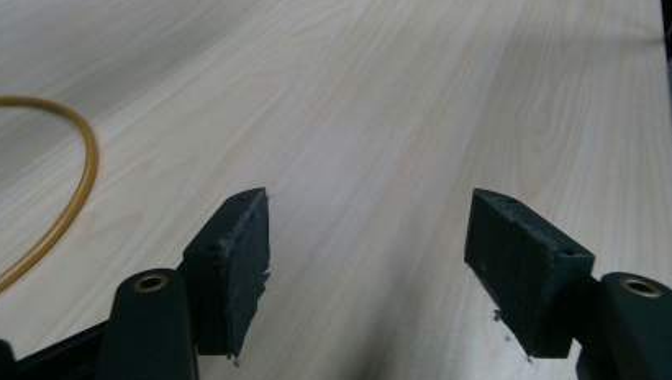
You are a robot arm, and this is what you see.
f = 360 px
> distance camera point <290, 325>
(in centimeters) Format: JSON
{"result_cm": 14.3}
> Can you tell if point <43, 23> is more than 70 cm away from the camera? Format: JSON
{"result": false}
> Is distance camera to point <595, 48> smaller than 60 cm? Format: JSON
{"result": true}
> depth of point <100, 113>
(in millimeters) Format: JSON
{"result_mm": 223}
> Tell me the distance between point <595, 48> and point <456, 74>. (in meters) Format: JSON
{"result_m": 0.119}
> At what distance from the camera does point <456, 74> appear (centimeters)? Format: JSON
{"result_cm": 24.6}
